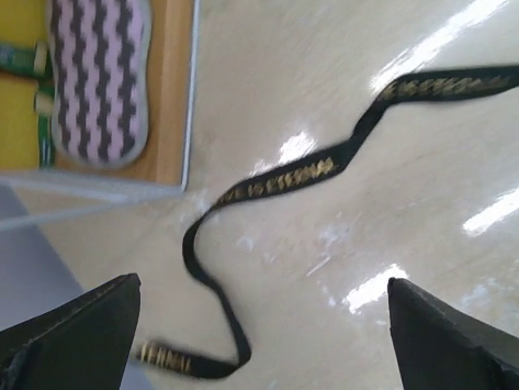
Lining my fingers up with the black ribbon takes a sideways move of 6in right.
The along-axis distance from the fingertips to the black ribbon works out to 8in.
